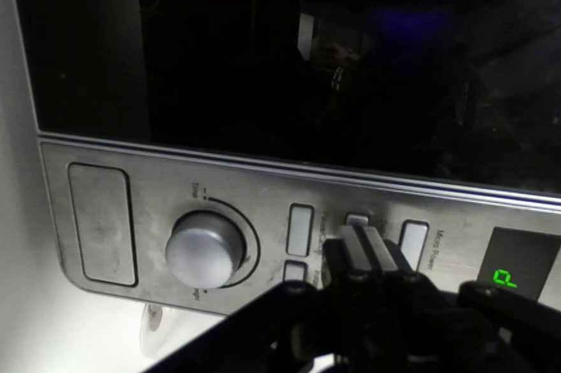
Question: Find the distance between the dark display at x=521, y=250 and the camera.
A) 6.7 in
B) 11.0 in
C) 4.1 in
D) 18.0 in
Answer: A

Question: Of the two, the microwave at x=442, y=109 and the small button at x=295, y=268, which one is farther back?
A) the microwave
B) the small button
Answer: B

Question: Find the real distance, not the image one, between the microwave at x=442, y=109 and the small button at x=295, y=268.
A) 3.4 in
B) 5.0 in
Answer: A

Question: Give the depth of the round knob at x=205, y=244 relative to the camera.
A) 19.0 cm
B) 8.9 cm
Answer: A

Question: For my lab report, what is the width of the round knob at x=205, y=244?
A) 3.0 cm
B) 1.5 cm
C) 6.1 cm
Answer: A

